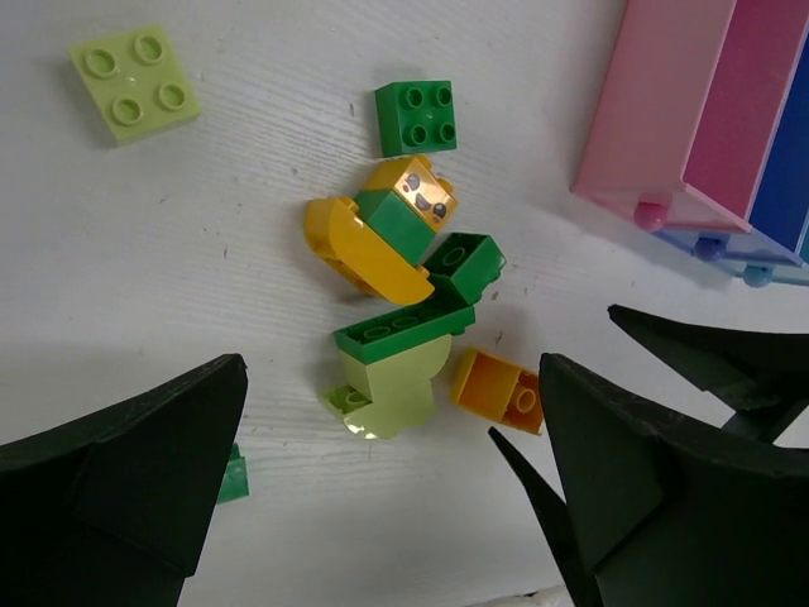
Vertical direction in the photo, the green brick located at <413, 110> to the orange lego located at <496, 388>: down.
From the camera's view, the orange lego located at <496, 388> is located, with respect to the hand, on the right.
